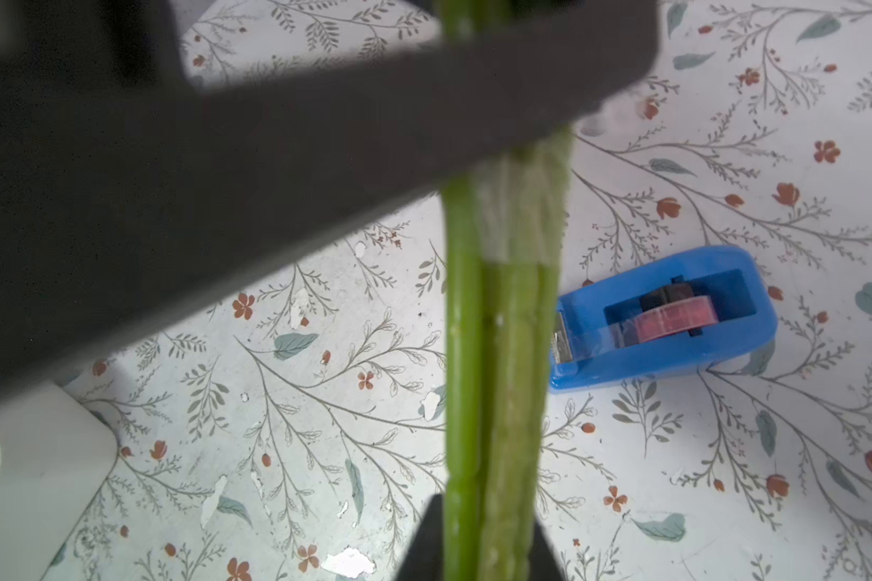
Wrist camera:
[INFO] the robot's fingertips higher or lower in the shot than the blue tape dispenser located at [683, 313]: lower
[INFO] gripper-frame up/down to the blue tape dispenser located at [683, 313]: 0.4 inches up
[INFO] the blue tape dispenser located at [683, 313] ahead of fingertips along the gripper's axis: 3.7 inches
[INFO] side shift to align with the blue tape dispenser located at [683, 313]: 3.9 inches to the right
